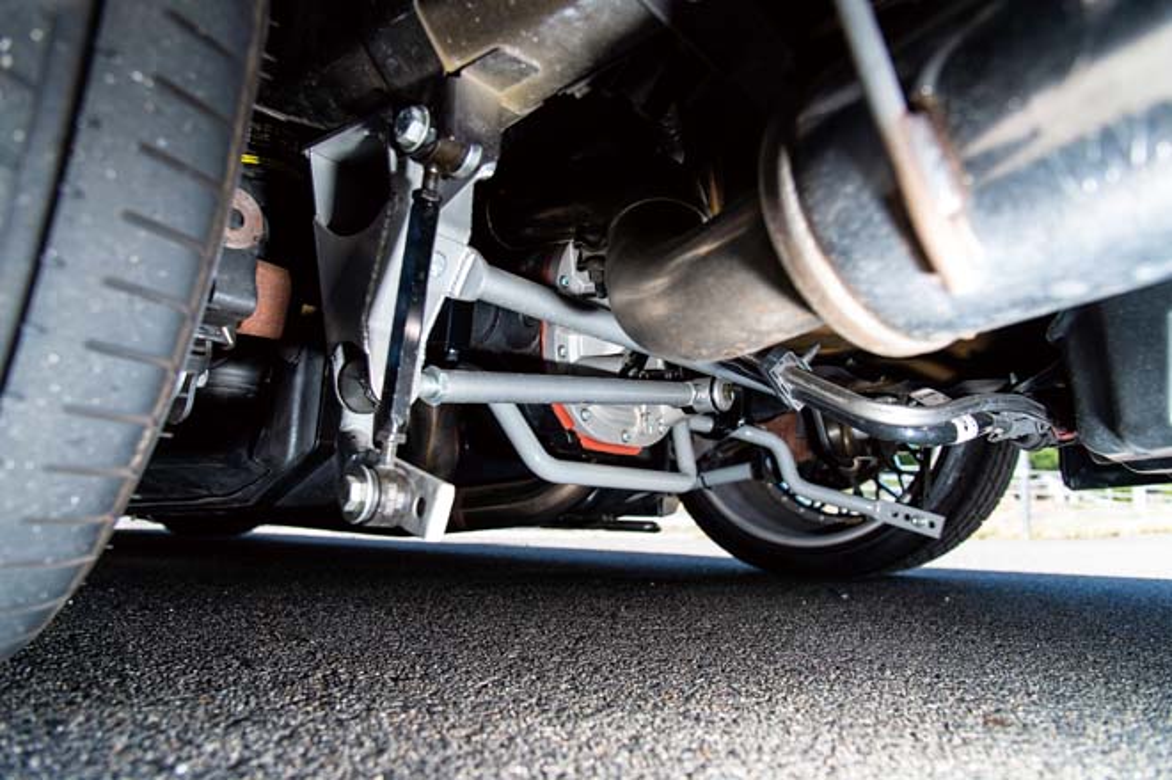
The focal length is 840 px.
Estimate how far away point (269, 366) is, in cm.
122.5
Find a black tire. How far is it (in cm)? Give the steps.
Location: (876, 548)
Edges: (716, 541), (1000, 498)
Apparent size = √((1000 − 716)² + (541 − 498)²) = 287 px
True size ≈ 56.0 cm
Distance = focal length × true size / apparent size = 840 × 56.0 / 287 = 163.9 cm
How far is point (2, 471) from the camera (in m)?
0.671
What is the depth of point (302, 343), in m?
1.189
